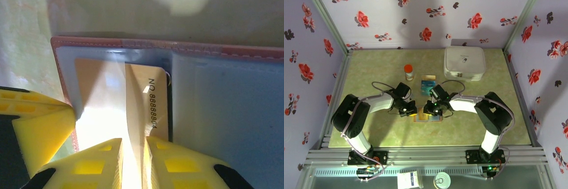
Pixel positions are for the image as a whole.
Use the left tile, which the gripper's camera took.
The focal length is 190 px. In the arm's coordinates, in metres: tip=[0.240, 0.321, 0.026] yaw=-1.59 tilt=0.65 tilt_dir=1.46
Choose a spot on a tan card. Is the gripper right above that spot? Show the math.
Tan card: at (144, 101)
Going straight down, the gripper lands at: (141, 139)
Error right in the image ≈ 0.002 m
Error up in the image ≈ 0.023 m
Image right, in the arm's axes = (cos(yaw), sin(yaw)) = (cos(-1.59), sin(-1.59)) = (-0.019, -1.000)
Image up, in the arm's axes = (-sin(yaw), cos(yaw)) = (1.000, -0.019)
Move = error right × image right + error up × image up = 0.002 × (-0.019, -1.000) + 0.023 × (1.000, -0.019) = (0.023, -0.002) m
Goal = tip + move = (0.240, 0.321) + (0.023, -0.002) = (0.263, 0.319) m
Length of the move = √(0.023² + (-0.002)²) = 0.023 m
Lined up (within 0.02 m)? 0.023 ≥ 0.02, so no
